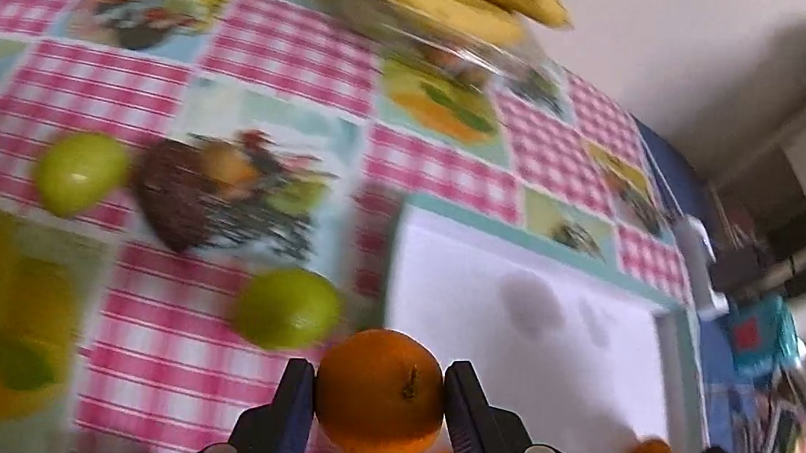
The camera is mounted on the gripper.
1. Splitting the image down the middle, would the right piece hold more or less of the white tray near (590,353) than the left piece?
more
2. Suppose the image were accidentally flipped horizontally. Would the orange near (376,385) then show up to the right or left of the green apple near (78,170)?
left
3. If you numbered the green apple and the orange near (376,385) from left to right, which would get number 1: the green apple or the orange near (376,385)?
the green apple
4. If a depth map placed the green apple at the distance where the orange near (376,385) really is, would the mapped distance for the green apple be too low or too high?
too low
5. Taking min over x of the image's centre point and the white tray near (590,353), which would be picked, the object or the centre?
the centre
